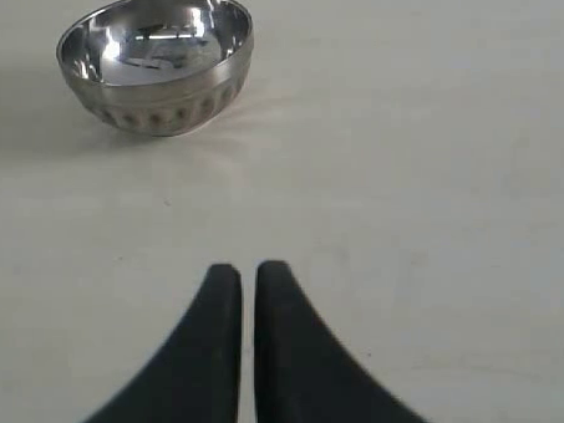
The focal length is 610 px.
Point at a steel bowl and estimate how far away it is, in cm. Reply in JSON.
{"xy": [153, 62], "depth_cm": 47.7}
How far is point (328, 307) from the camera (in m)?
0.312
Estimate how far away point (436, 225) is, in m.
0.349
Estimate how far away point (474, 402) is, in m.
0.266
